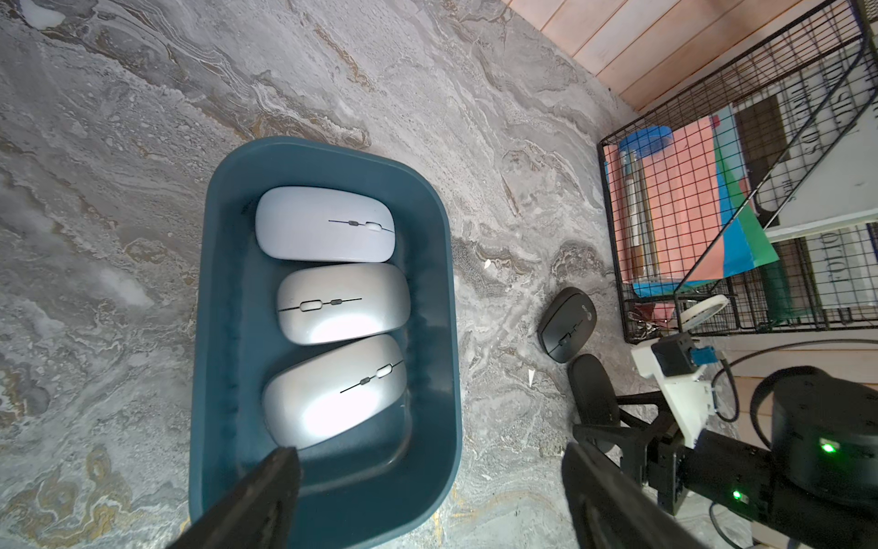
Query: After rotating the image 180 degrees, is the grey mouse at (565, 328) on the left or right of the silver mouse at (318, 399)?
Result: Left.
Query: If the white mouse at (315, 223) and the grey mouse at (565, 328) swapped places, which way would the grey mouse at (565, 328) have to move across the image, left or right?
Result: Left.
